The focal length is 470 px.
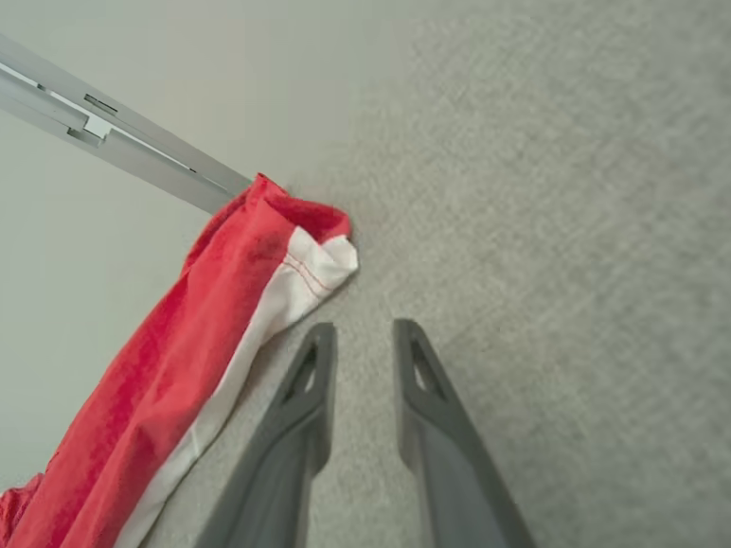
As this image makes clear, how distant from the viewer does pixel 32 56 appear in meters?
0.481

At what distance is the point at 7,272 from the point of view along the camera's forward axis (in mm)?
611

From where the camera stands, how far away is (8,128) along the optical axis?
1.700 feet

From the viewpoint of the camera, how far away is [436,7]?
170 mm

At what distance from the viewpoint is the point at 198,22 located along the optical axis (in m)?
0.512

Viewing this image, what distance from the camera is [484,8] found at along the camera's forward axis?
159mm

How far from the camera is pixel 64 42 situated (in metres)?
0.481
